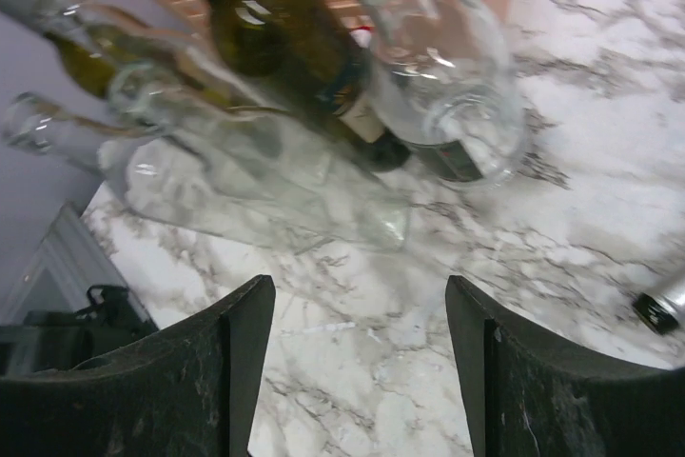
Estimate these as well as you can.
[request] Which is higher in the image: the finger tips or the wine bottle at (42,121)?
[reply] the wine bottle at (42,121)
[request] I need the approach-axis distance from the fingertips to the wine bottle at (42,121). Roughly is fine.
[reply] roughly 9 centimeters
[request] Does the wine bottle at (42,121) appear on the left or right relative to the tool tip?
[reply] left
